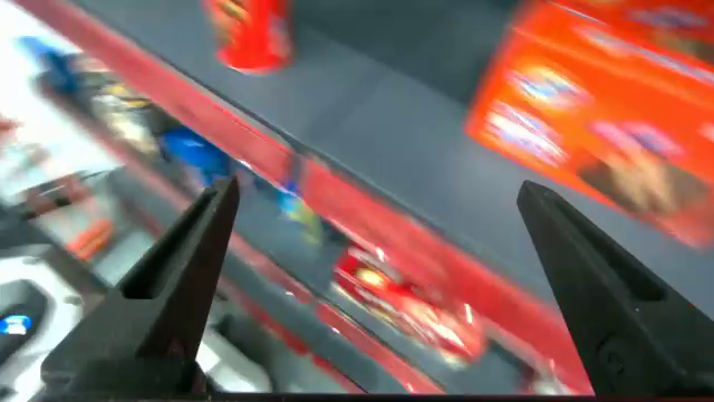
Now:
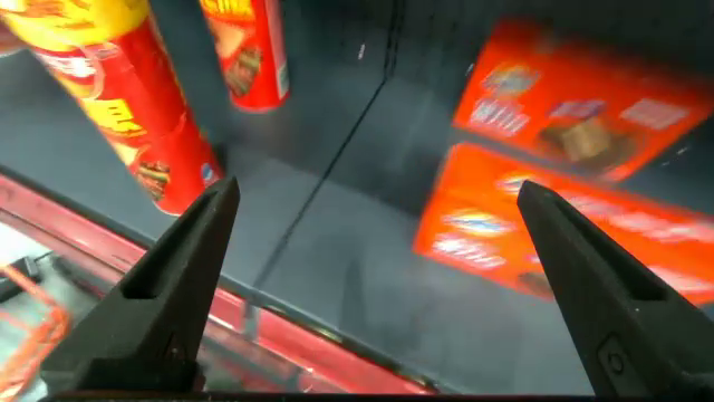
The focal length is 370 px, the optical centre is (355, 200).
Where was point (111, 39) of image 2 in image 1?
out of view
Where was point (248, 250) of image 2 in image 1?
[301, 107]
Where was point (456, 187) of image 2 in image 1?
[529, 39]
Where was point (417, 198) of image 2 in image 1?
[476, 93]
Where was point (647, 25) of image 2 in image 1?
out of view
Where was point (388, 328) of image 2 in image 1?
[429, 195]
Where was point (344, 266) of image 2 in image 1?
[392, 136]
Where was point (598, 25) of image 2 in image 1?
out of view
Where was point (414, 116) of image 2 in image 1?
[483, 25]
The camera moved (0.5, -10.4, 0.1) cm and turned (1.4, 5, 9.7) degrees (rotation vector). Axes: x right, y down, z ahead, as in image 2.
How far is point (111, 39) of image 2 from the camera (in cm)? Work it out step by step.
Match in image 1: out of view, so can't triangulate
Depth by eye ≈ 18.9 cm
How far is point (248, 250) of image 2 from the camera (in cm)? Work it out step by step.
Match in image 1: (301, 107)
Lens distortion: small
Without the rotation = (301, 107) rotated by (-1.4, -5, -9.7) degrees = (254, 128)
Shift in y = 128 − 250 = -122 px
Pixels from centre = 128 − 200 = -72 px
Depth = (focal length × move down − pixels from centre × move ahead) ÷ shift = (370 × (-10.4) − (-72) × 0.1) ÷ (-122) = (-3848 − (-7.2)) ÷ (-122) = -3840.8 ÷ (-122) = 31.5 cm
